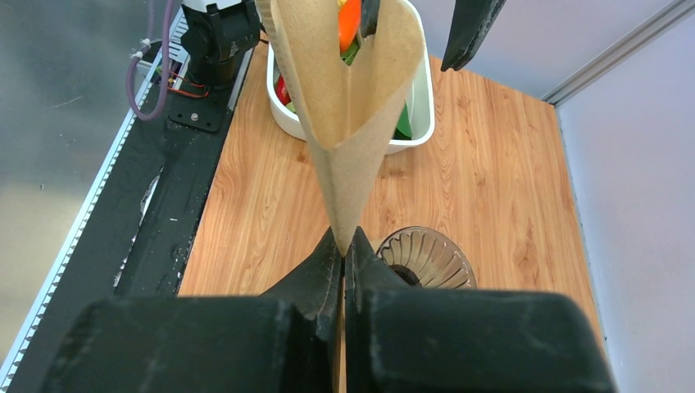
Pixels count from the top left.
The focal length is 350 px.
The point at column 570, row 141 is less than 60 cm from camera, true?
No

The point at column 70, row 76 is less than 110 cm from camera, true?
Yes

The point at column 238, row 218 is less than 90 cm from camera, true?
Yes

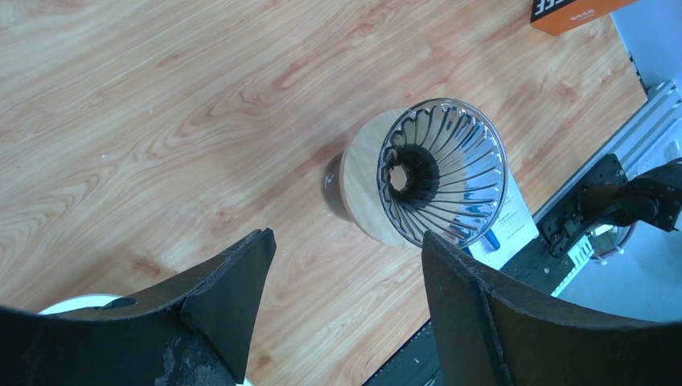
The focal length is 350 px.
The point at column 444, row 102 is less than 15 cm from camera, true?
No

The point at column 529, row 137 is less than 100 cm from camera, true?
Yes

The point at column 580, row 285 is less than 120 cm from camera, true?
Yes

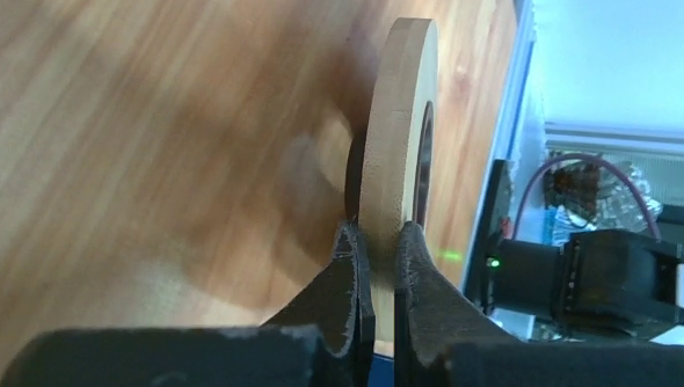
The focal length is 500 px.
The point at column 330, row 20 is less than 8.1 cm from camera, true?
No

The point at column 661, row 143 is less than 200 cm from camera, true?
Yes

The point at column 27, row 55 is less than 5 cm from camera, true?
No

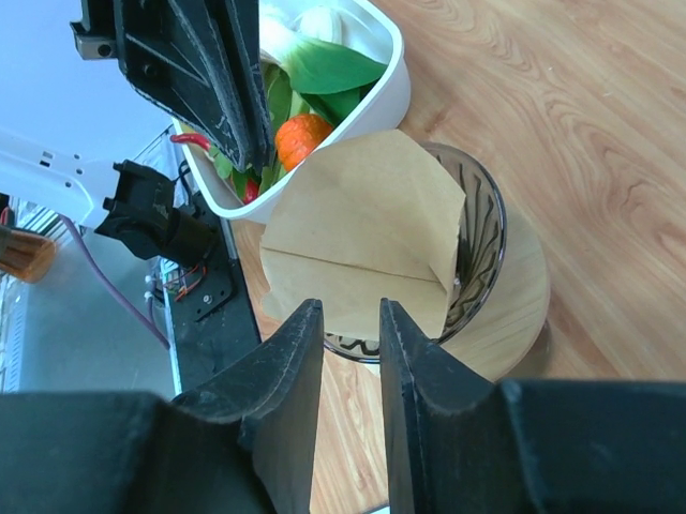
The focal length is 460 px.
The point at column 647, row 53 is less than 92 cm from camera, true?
Yes

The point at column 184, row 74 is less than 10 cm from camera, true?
No

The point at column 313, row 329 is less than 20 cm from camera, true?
Yes

